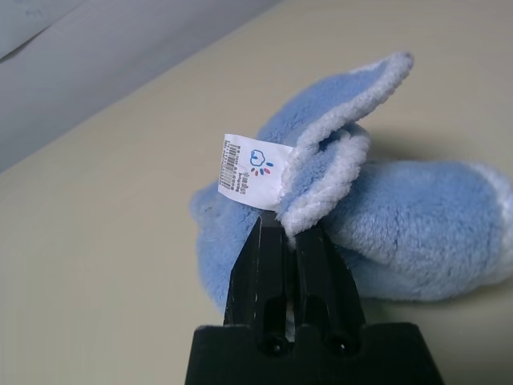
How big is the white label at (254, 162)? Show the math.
Physical span ≈ 2.7 cm
Endpoints: (245, 204), (259, 140)
Apparent span = √((259 − 245)² + (204 − 140)²) = 66 px
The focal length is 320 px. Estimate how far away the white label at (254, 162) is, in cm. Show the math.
Distance = focal length × physical span / apparent span = 320 × 2.7 / 66 = 13.1 cm
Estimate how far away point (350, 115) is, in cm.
11.4
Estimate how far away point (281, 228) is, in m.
0.103
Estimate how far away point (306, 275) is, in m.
0.083
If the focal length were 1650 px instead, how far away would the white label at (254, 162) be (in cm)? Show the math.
Distance = focal length × physical span / apparent span = 1650 × 2.7 / 66 = 67.5 cm
